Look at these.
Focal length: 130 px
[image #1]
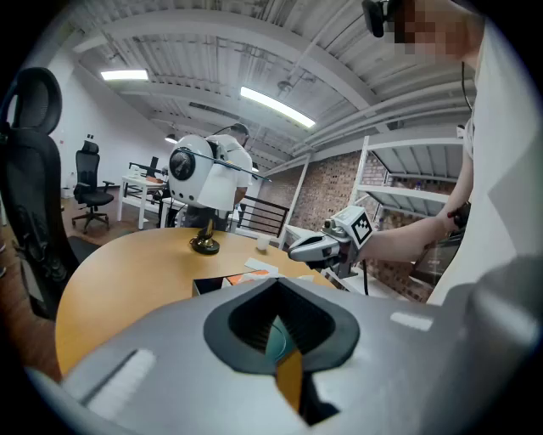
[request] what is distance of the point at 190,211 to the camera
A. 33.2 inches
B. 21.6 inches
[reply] A
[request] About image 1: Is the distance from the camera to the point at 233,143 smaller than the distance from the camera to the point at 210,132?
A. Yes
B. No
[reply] A
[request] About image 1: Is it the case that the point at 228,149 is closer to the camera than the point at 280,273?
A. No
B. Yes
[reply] A
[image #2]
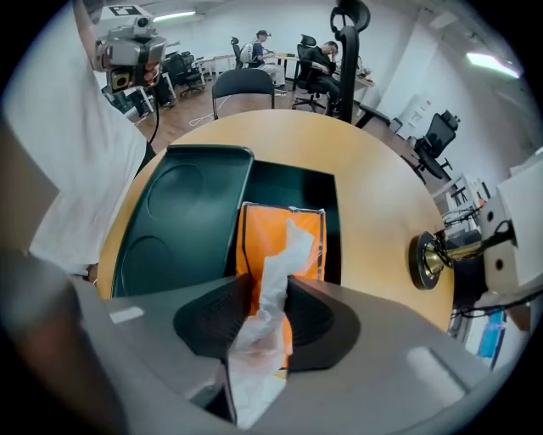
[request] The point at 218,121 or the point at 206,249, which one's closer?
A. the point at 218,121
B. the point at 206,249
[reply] B
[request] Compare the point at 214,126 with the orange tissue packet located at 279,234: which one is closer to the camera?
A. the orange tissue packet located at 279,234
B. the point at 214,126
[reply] A
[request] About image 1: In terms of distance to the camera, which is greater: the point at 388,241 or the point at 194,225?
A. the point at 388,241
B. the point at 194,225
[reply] B
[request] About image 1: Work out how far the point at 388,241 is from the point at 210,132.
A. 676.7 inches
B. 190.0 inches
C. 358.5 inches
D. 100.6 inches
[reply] B
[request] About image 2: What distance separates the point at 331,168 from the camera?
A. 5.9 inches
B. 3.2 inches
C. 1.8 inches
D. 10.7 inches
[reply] D
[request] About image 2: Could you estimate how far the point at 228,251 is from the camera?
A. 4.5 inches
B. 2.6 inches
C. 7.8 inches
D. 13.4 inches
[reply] A
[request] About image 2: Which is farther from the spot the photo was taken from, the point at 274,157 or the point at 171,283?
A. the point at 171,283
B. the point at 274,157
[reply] B
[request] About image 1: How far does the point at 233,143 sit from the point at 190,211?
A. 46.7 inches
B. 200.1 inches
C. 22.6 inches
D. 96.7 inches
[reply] C
